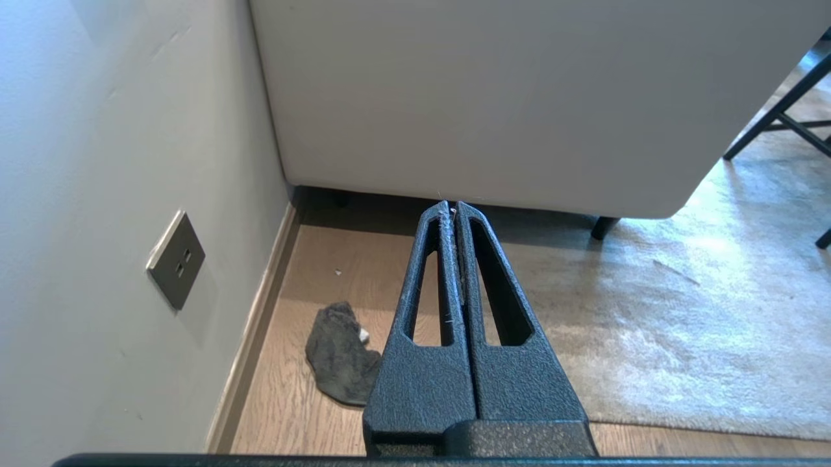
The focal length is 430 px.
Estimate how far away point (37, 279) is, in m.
0.298
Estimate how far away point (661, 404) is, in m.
0.799
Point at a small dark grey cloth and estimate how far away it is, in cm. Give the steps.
Position in the image: (345, 364)
Opposite edges: (315, 374), (363, 344)
Size in the image = √((363 − 315)² + (374 − 344)²) = 57 px
True size ≈ 9.8 cm
Depth = focal length × true size / size in the image = 430 × 9.8 / 57 = 73.9 cm
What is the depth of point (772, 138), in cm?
144.0
